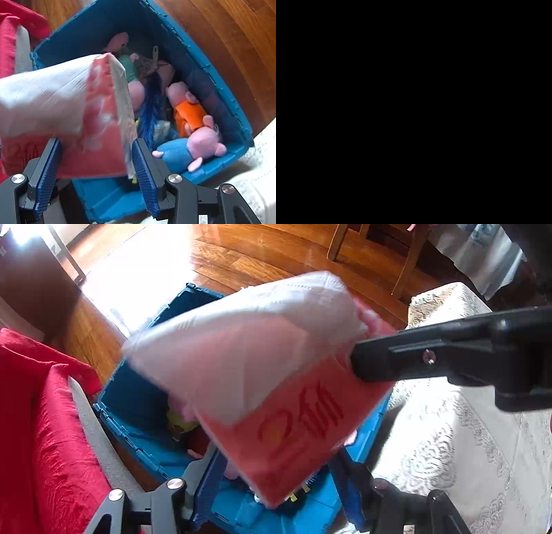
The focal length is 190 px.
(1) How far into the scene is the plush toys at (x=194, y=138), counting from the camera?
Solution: 44.5 cm.
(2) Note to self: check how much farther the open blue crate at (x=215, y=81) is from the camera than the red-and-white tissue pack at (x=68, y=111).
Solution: 26.7 cm.
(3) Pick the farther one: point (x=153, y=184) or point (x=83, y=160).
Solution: Point (x=83, y=160).
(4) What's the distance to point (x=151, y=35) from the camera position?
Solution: 58.9 cm.
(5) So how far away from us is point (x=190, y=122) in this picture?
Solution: 47.6 cm.
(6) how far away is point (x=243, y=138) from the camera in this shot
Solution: 34.3 cm.
